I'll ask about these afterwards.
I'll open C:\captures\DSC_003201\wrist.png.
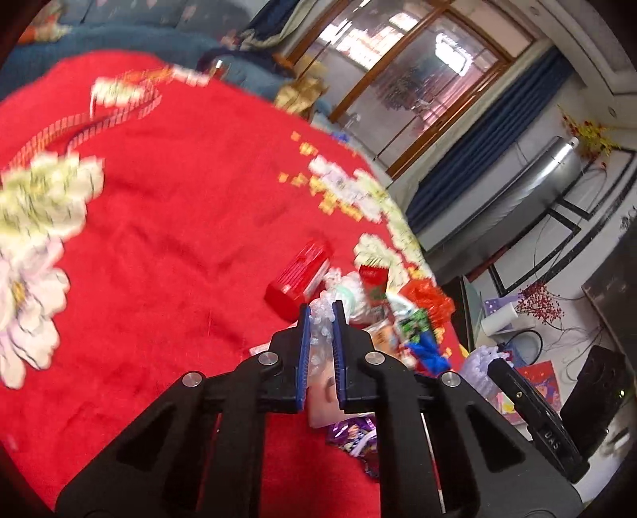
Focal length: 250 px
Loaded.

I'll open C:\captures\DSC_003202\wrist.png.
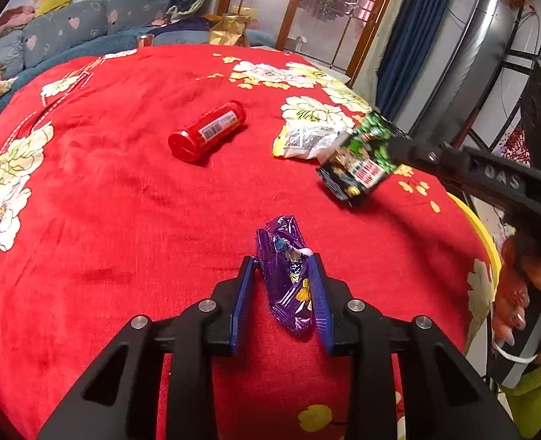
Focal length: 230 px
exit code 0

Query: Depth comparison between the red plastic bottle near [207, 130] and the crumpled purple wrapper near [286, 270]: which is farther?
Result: The red plastic bottle
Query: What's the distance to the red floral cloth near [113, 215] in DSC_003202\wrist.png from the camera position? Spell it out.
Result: Thirteen centimetres
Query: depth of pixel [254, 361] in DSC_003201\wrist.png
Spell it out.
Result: Seven centimetres
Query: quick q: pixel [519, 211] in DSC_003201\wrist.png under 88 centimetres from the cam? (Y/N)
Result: N
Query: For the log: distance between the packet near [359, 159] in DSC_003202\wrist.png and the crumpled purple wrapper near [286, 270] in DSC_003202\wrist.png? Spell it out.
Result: Eleven centimetres
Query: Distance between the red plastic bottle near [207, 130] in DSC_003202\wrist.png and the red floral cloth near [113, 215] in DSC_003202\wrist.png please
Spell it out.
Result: Ten centimetres
